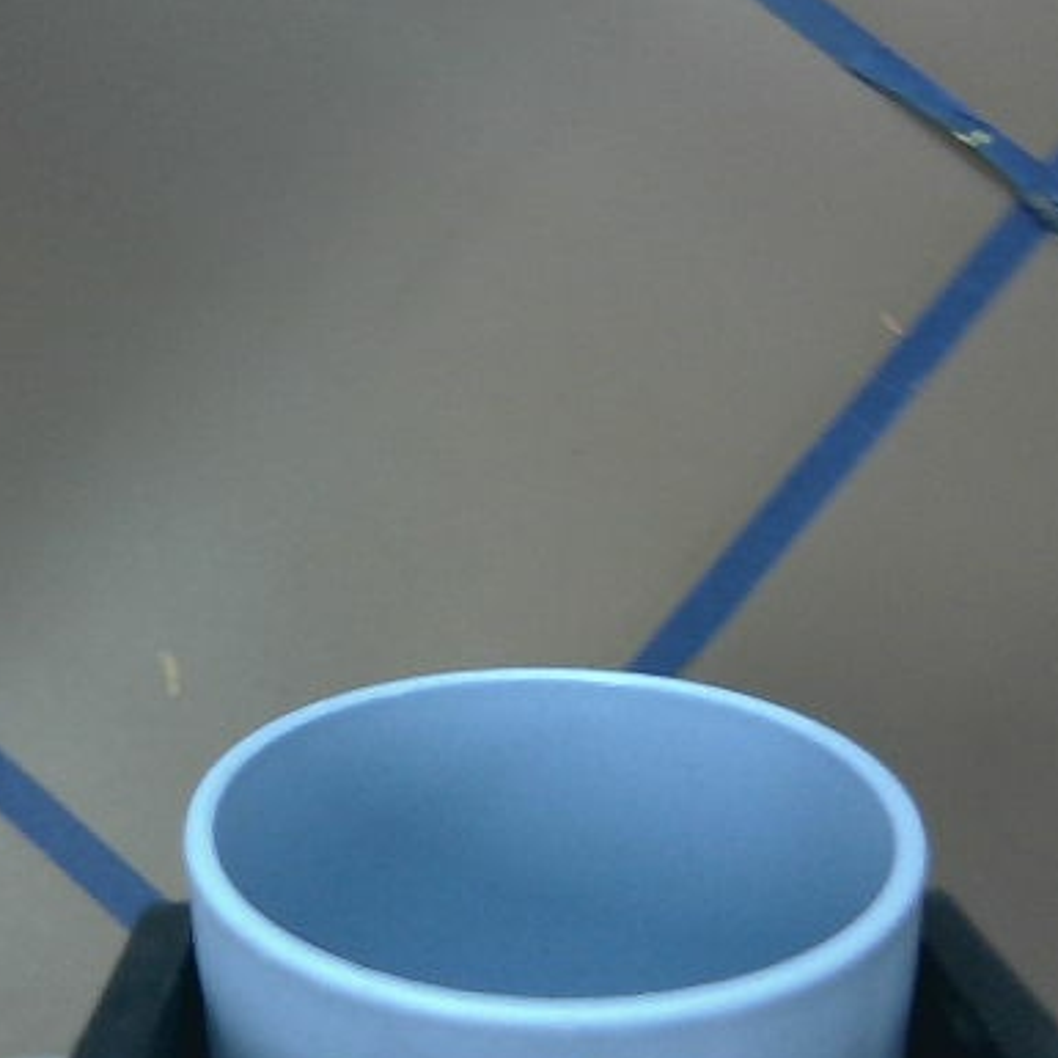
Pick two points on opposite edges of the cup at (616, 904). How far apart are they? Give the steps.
Physical span ~ 7.0 cm
Edges: (193, 904), (919, 904)
Span in the image = 919 - 193 = 726 px
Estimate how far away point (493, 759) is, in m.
0.173
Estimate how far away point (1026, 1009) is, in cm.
11.8
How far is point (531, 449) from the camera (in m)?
0.271
